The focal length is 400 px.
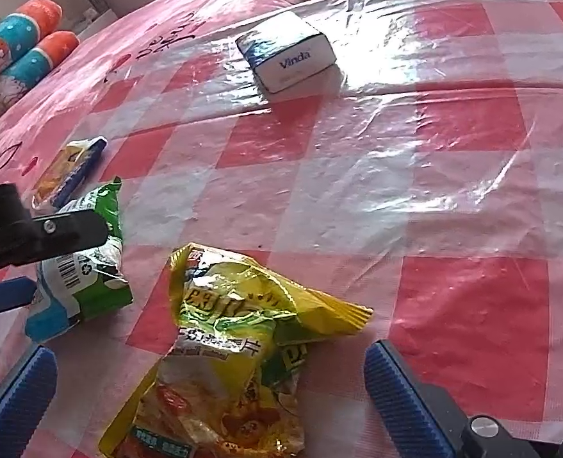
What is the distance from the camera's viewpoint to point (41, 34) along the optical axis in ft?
5.35

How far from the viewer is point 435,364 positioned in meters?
0.12

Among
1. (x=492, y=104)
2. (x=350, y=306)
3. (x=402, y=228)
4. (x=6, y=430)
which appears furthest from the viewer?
(x=492, y=104)

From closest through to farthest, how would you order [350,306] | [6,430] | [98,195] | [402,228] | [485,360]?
1. [6,430]
2. [485,360]
3. [350,306]
4. [402,228]
5. [98,195]

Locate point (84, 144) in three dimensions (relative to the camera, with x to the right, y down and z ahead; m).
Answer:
(-0.172, -0.077, 0.315)

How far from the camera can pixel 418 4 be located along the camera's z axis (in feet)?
0.86

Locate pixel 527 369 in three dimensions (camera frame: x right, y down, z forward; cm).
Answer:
(7.9, 4.2, 10.1)

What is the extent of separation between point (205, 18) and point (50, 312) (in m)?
0.86

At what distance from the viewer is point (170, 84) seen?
0.34 meters

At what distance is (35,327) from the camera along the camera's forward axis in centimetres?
17.4

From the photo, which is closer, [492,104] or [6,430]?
[6,430]

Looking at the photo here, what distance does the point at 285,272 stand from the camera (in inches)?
6.33

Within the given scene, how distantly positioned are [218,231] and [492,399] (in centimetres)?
14.2

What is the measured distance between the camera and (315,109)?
22.5 cm

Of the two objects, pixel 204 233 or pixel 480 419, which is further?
pixel 204 233

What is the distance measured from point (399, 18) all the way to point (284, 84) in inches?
4.37

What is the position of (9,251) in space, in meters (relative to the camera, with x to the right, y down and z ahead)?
(-0.095, 0.008, 0.115)

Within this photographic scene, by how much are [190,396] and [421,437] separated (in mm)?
68

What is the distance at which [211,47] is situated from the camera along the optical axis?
0.36m

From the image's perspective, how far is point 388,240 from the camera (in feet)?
0.50

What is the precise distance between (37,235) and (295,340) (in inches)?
4.05

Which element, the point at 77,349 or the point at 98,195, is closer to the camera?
the point at 77,349

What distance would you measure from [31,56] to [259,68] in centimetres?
197.5
